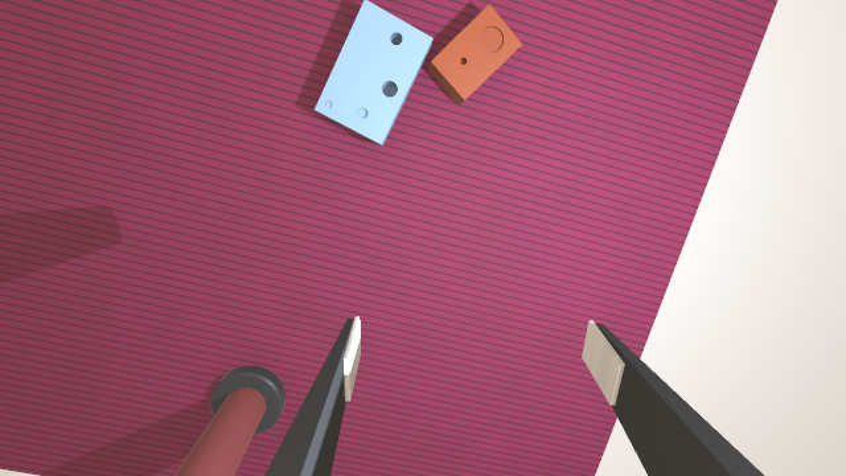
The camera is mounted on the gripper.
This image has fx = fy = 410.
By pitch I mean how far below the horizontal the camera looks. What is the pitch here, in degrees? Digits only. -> 79
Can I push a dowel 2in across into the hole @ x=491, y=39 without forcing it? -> no
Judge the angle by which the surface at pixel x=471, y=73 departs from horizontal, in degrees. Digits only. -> 0
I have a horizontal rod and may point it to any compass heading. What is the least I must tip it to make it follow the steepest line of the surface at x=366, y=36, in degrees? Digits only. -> 0
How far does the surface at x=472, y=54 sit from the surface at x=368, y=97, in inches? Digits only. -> 5
